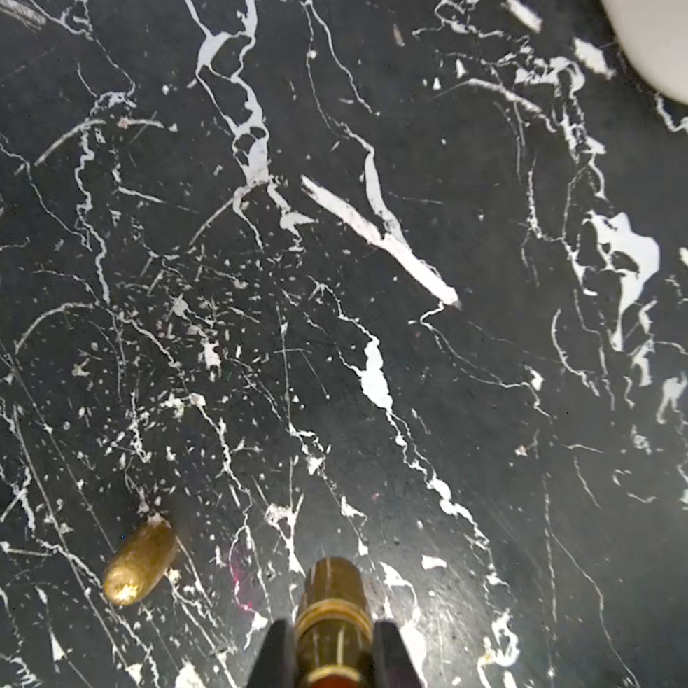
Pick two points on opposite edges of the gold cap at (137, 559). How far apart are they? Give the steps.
Actual size ≈ 1.7 cm
Edges: (121, 547), (162, 578)
Size in pixels = √((162 − 121)² + (578 − 547)²) = 51 px
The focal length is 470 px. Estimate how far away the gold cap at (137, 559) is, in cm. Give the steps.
Depth = focal length × actual size / size in pixels = 470 × 1.7 / 51 = 15.7 cm
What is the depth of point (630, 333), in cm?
20.9
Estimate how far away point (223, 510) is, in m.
0.19
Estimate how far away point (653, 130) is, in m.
0.21
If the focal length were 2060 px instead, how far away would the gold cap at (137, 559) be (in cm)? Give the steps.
Depth = focal length × actual size / size in pixels = 2060 × 1.7 / 51 = 68.7 cm
